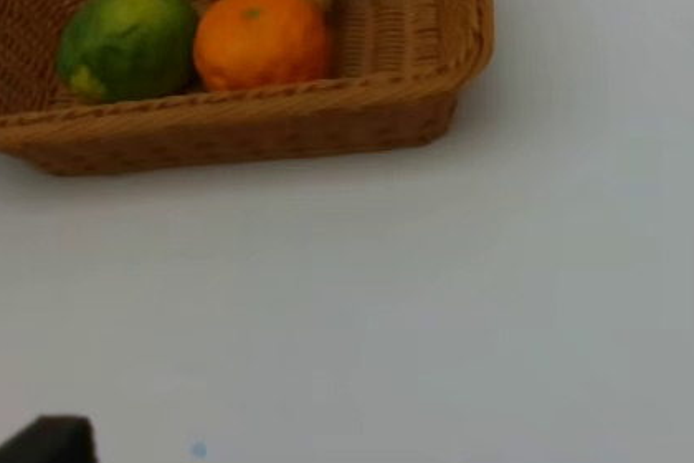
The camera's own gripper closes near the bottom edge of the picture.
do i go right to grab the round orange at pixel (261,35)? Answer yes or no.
no

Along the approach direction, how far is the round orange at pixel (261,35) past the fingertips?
Around 425 mm forward.

